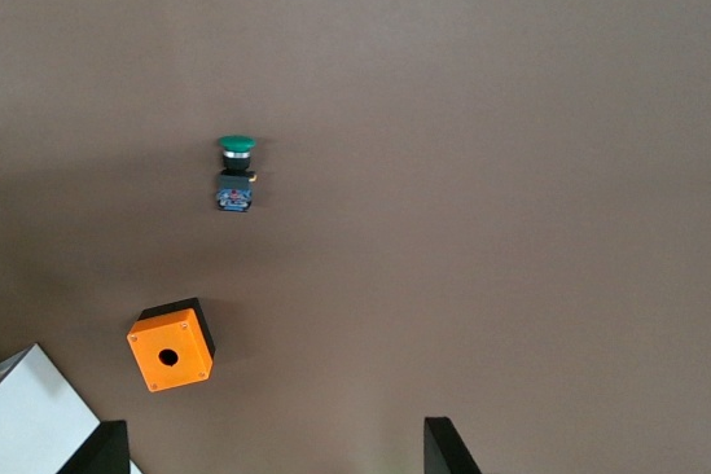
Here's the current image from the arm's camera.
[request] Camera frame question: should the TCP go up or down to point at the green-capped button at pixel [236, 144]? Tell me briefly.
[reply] Needs to go up.
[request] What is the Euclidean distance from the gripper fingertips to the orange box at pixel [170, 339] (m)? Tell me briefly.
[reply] roughly 0.419 metres
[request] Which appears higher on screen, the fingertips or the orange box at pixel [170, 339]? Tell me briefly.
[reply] In the photo, the orange box at pixel [170, 339] appears higher than the fingertips.
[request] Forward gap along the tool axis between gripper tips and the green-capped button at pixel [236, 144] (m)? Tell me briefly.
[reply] The green-capped button at pixel [236, 144] is 0.380 metres ahead.
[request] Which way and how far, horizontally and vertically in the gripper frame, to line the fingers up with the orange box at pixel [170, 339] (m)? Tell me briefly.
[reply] The gripper should go 0.140 metres left and 0.091 metres down.
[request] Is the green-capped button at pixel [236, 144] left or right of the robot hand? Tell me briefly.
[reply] Left for the green-capped button at pixel [236, 144].
